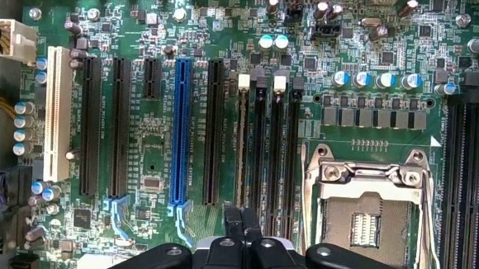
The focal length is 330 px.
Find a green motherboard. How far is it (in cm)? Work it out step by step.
Pixel: (96, 229)
Endpoints: (71, 136), (445, 116)
Size in the image = sqrt((445 - 71)^2 + (136 - 116)^2) = 375 px
Physical size: about 23.4 cm
Depth = focal length * physical size / size in the image = 330 * 23.4 / 375 = 20.6 cm
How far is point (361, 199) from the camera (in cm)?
19.4
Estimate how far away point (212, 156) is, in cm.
20.0
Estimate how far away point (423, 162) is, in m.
0.192
